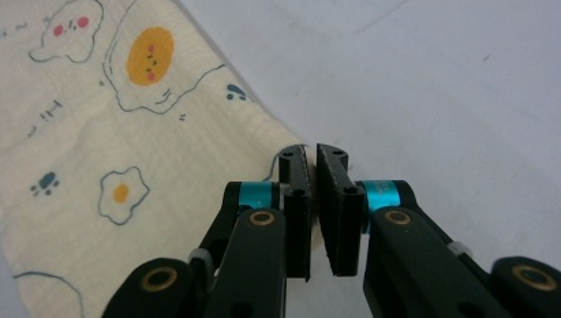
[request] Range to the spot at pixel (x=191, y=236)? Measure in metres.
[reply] About 0.127 meters
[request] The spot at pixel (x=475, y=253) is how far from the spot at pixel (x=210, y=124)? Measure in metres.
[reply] About 0.132 meters
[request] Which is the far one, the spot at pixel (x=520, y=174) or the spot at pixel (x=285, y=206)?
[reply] The spot at pixel (x=520, y=174)
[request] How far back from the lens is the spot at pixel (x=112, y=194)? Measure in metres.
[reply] About 0.156 meters
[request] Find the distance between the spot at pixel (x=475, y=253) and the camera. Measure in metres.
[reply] About 0.111 meters
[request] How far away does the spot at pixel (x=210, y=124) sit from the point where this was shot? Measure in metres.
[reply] About 0.158 meters
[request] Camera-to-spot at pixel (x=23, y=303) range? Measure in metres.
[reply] About 0.126 meters
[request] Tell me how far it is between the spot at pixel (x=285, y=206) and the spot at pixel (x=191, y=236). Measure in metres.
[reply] About 0.067 meters
